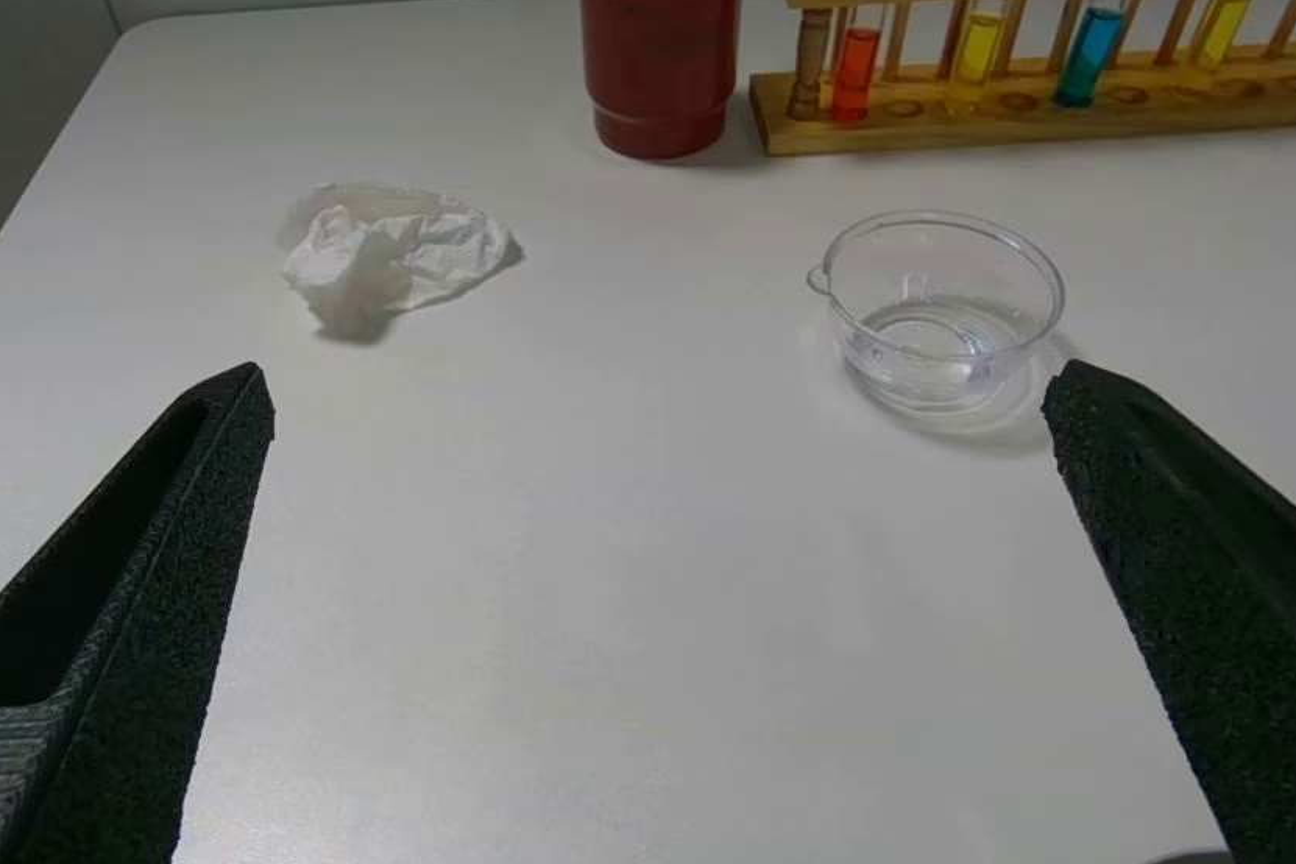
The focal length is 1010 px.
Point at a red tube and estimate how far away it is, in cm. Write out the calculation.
Location: (855, 70)
Edges: (846, 120), (862, 26)
Apparent span = sqrt((862 - 846)^2 + (120 - 26)^2) = 95 px
Physical span: about 4.4 cm
Depth = focal length * physical span / apparent span = 1010 * 4.4 / 95 = 46.8 cm
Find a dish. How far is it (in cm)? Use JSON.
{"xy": [939, 308], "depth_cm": 41.7}
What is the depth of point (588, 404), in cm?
39.4
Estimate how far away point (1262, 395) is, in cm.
37.8
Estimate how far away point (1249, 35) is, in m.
0.555
